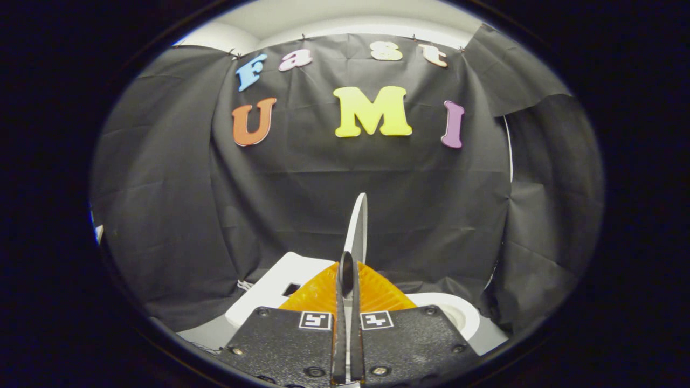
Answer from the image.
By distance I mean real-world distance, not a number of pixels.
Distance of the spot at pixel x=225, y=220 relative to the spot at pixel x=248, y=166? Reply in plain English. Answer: roughly 519 mm
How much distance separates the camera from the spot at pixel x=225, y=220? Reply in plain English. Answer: The depth is 1035 mm.
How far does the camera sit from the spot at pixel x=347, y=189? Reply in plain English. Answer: About 957 mm from the camera.
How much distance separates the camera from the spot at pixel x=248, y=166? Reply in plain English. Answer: 948 mm, roughly.
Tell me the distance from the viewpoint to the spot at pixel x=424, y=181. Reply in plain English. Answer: Roughly 908 mm.
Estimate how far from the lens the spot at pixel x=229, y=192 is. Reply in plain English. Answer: 1000 mm.
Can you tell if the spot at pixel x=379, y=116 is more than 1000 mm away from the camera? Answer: nope
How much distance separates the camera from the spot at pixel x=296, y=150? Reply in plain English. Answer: Somewhere near 905 mm.
